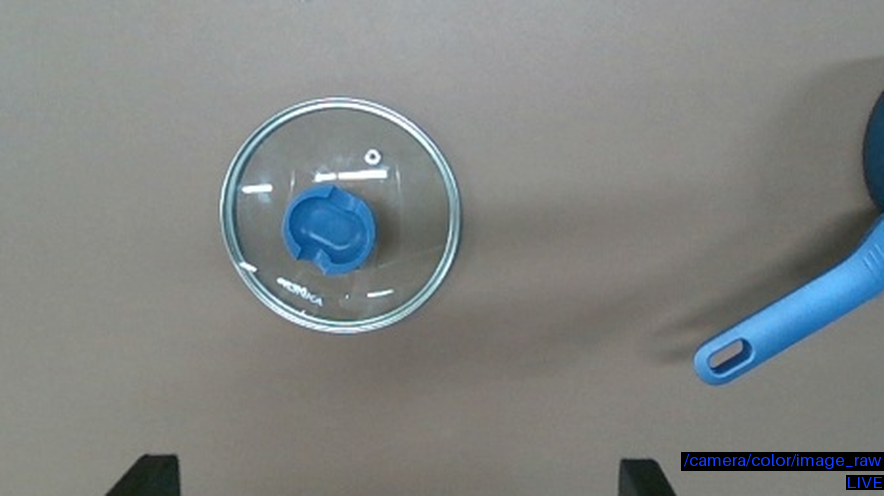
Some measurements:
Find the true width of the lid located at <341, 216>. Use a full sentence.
The real width of the lid located at <341, 216> is roughly 17.2 cm.
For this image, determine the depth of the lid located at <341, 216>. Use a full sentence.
The lid located at <341, 216> sits 49.3 cm from the camera.
